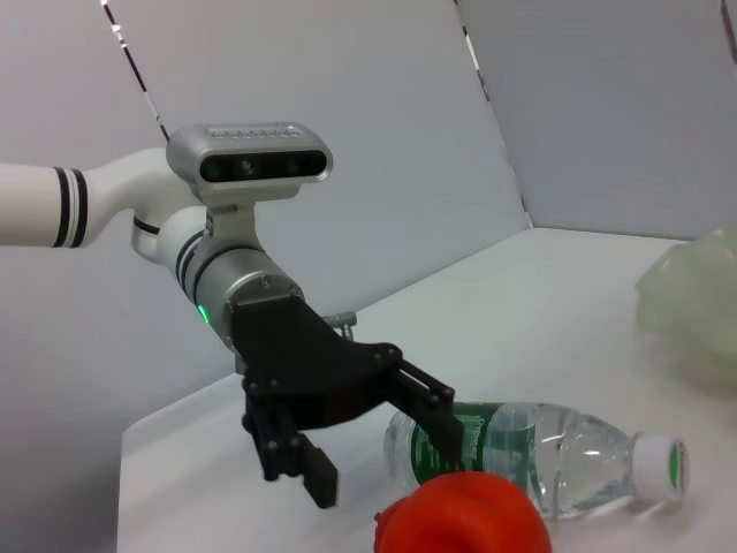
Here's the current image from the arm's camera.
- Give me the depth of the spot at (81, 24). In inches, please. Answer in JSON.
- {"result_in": 30.3}
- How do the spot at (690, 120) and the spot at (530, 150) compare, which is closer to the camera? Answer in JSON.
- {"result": "spot at (690, 120)"}
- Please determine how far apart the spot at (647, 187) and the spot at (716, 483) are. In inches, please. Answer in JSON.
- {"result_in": 16.7}
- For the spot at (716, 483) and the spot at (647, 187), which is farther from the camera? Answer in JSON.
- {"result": "spot at (647, 187)"}
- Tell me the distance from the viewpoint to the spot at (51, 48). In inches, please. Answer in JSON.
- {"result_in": 30.0}
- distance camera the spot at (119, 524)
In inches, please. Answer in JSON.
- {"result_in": 23.5}
